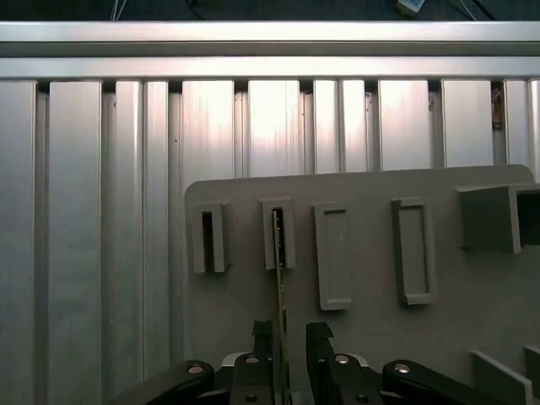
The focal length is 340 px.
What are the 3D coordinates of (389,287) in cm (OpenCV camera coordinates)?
(6.9, 4.6, 19.1)

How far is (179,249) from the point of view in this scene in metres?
0.199

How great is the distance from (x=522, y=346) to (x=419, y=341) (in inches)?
2.40

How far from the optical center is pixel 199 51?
205 millimetres

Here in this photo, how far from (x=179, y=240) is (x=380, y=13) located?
3.769 ft

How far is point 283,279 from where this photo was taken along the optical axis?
0.189 m

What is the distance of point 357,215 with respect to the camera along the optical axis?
0.630 feet

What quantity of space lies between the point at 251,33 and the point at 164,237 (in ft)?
0.440

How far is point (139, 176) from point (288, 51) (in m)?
0.119

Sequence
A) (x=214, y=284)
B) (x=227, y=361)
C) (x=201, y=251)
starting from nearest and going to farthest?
(x=227, y=361)
(x=201, y=251)
(x=214, y=284)

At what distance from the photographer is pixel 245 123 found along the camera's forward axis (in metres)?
0.204

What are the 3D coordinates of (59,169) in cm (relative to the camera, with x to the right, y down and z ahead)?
(-12.6, -2.3, 19.9)

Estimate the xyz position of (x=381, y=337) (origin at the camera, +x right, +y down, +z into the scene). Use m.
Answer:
(0.065, 0.075, 0.191)

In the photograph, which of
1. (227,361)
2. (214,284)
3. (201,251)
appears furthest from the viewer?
(214,284)

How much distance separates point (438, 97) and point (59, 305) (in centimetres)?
26.2

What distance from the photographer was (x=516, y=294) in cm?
19.4

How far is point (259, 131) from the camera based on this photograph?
20.2 cm

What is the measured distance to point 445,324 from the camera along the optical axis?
7.56 inches

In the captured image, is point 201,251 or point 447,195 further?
point 447,195

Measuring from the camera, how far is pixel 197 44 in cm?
20.2

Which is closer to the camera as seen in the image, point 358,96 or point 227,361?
point 227,361

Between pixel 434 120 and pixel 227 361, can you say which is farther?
pixel 434 120

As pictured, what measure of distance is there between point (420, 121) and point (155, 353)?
0.693 feet
